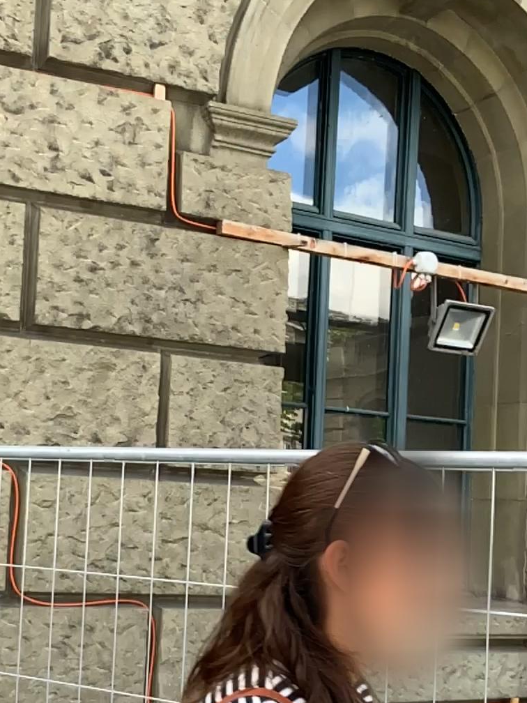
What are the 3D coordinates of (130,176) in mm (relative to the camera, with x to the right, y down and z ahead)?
(-526, -688, 4457)

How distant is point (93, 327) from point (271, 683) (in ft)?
10.4

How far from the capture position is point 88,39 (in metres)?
4.45

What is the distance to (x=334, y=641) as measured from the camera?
1300 millimetres

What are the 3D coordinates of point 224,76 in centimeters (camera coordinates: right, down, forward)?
(-16, -112, 472)

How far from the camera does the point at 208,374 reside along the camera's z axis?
4.56m

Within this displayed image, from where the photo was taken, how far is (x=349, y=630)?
130cm

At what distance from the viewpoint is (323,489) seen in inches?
51.7

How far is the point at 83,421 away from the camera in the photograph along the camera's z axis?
4.23 metres

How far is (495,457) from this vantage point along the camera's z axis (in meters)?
2.24

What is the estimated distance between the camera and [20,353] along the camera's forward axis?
13.7 ft

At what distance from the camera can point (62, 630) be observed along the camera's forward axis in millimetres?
4059

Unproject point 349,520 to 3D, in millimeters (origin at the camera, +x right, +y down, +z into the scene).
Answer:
(101, 198, 1300)
